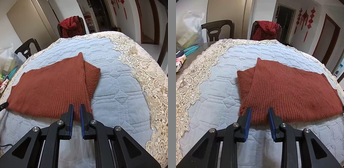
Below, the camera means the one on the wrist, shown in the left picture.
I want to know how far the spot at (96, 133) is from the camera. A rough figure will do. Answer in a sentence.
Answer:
In this image, the depth of the spot at (96, 133) is roughly 6 cm.
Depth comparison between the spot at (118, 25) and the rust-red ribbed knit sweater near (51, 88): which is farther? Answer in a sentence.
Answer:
Of the spot at (118, 25) and the rust-red ribbed knit sweater near (51, 88), the more distant from the viewpoint is the spot at (118, 25).
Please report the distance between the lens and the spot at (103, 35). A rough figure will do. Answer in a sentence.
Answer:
The range from the camera to the spot at (103, 35) is 37 cm.
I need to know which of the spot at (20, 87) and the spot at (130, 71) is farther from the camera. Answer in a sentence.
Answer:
Depth comparison of the spot at (20, 87) and the spot at (130, 71): the farther is the spot at (20, 87).
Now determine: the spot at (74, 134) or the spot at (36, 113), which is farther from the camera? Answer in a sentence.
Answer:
Measured from the camera, the farther of the spot at (74, 134) and the spot at (36, 113) is the spot at (36, 113).
